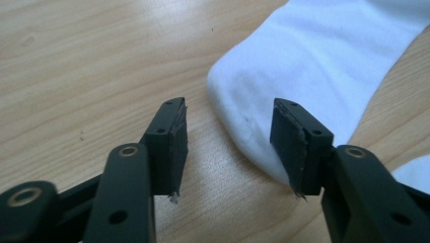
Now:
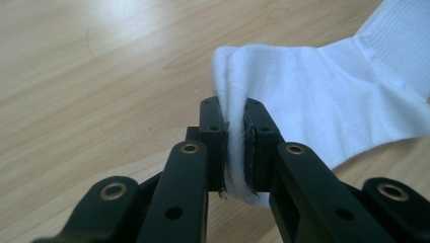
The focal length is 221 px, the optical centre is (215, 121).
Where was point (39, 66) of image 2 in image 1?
out of view
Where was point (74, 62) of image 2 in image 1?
out of view
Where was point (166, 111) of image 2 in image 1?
[231, 15]
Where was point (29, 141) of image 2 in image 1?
[86, 31]
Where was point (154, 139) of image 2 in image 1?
[217, 39]
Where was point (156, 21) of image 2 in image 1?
out of view
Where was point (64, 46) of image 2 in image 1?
out of view
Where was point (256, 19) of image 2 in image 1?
out of view
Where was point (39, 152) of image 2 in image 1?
[94, 41]
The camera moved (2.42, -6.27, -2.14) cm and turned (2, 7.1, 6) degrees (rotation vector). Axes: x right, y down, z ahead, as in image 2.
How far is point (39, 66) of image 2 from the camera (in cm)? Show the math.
In image 1: out of view, so can't triangulate
Depth ~ 19.5 cm
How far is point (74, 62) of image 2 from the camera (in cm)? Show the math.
In image 1: out of view, so can't triangulate
Depth ~ 19.9 cm
